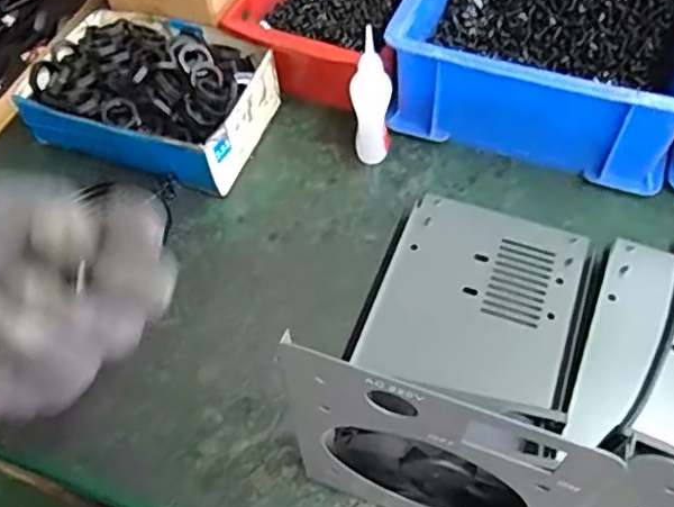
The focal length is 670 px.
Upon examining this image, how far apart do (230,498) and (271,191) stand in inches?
8.29

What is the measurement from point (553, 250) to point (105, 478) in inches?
11.73

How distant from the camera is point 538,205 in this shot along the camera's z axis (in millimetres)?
453

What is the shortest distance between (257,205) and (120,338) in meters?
0.211

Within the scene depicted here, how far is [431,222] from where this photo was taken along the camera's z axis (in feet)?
1.430

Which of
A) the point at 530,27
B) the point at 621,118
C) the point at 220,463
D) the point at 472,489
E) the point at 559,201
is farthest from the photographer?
the point at 530,27

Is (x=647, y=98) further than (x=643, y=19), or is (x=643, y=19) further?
(x=643, y=19)

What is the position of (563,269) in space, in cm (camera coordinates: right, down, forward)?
(14.0, 1.0, 41.2)

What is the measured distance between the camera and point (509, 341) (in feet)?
1.274

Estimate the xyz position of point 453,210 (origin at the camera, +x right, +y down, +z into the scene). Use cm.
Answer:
(7.7, -2.8, 44.4)

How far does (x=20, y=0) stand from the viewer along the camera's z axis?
628mm

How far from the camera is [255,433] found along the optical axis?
37.2 cm

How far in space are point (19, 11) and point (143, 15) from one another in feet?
0.621

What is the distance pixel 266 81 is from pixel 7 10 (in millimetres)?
311

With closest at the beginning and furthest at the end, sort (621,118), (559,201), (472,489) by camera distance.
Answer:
(472,489) → (621,118) → (559,201)

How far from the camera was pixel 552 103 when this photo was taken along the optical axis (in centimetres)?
43.0

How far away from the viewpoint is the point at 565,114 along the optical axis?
43.2 cm

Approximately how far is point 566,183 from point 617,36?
0.127 meters

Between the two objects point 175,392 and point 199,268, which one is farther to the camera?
point 199,268

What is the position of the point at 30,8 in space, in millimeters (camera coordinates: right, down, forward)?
(-288, -230, 624)

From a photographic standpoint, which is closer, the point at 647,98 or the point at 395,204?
the point at 647,98

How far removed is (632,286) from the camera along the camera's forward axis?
403mm

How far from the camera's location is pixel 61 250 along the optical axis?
0.249 m
